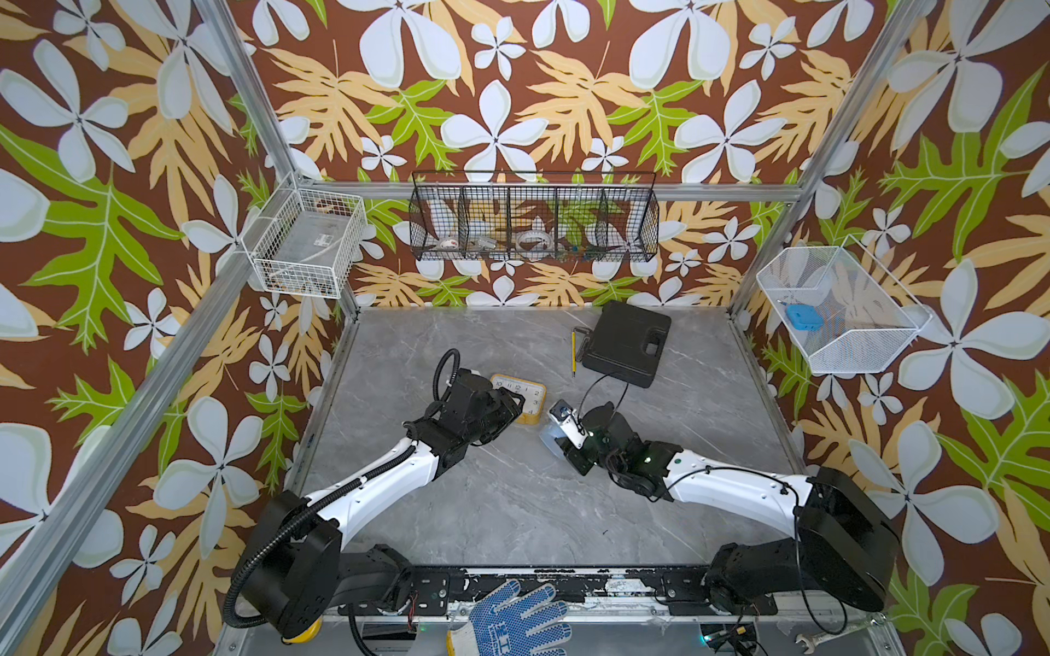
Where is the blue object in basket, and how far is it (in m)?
(802, 316), 0.849 m
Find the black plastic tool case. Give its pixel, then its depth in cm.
(625, 343), 106.9 cm
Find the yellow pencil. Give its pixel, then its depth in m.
(574, 340), 1.152 m
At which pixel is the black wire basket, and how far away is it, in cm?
(510, 215), 98.2 cm
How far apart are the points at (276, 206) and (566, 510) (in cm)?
90.4
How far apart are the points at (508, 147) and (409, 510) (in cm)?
81.7
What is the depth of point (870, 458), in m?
0.768
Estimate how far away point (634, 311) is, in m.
1.165
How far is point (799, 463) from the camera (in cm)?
97.6
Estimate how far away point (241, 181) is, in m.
0.781
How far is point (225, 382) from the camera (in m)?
0.735
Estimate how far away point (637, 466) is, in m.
0.625
